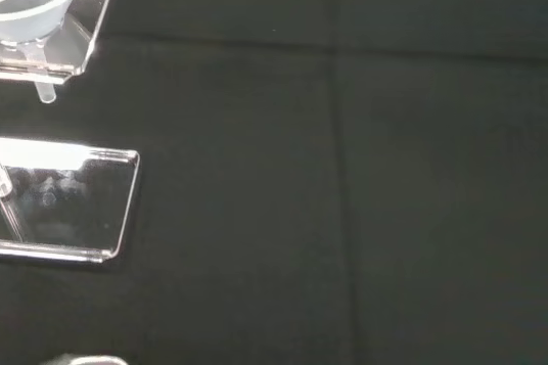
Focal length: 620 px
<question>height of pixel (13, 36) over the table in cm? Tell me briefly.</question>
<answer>Measured up from the table, pixel (13, 36) is at 19.4 centimeters.</answer>
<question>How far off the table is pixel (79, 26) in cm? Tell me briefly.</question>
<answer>Pixel (79, 26) is 18.5 centimeters above the table.</answer>
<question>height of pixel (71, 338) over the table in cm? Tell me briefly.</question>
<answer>Measured up from the table, pixel (71, 338) is at 0.0 centimeters.</answer>
